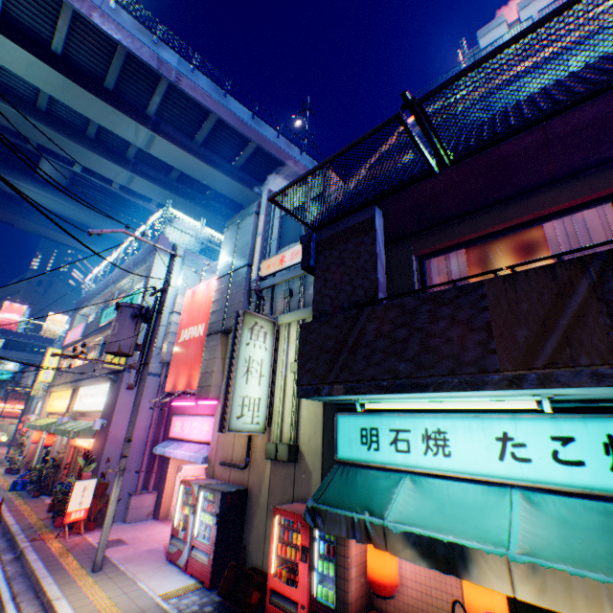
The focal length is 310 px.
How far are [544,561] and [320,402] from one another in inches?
223

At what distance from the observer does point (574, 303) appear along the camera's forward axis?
113 inches

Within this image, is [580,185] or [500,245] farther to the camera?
[500,245]

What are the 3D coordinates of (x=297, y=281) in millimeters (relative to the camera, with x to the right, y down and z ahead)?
(-306, -853, 10305)

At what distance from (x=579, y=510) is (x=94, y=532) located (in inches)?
553

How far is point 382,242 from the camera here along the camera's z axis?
16.6 ft

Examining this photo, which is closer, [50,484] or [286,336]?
[286,336]

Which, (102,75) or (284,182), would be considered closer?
(102,75)

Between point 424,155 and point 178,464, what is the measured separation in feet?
48.8

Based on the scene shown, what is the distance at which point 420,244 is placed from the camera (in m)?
5.73

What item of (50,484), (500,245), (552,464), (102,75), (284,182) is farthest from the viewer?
(284,182)

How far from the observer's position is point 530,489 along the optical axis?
3.47 meters

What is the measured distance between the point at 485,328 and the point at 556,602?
94.9 inches

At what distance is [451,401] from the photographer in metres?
3.77

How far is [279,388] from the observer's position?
9305mm

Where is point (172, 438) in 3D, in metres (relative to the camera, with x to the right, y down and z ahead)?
(-5.91, 5.82, 13.55)

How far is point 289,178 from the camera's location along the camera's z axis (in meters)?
27.8

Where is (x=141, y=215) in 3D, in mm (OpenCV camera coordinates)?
(-19440, -10650, 36062)

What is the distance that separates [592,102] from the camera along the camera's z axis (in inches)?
135

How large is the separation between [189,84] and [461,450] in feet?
86.1

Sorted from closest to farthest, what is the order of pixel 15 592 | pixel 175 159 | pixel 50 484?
pixel 15 592 < pixel 50 484 < pixel 175 159

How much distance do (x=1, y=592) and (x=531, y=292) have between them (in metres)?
12.4

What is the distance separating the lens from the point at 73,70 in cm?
1930
